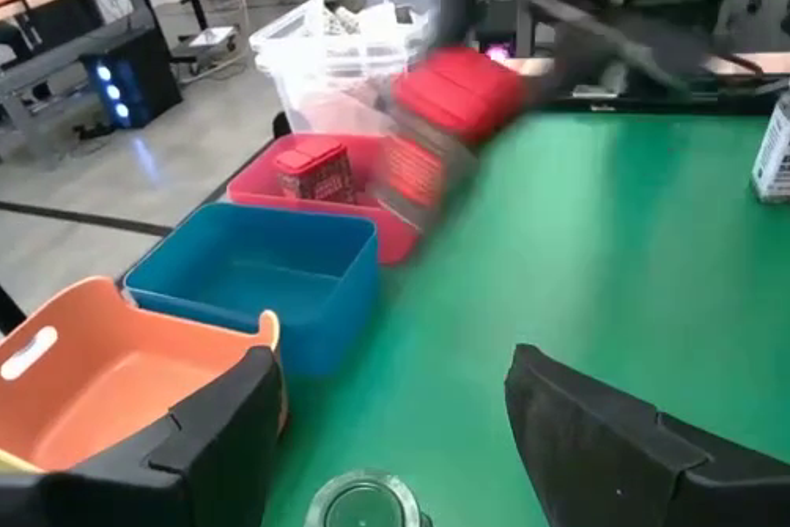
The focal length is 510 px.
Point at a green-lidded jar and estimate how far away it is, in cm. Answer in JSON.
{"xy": [369, 526], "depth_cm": 19.5}
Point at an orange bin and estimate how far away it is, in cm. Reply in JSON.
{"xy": [85, 375], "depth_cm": 41.6}
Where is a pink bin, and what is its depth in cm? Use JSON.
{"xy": [254, 187], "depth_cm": 52.4}
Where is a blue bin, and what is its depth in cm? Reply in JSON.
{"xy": [247, 261], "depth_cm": 52.5}
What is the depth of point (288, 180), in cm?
49.6
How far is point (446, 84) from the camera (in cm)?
27.5
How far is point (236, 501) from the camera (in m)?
0.07
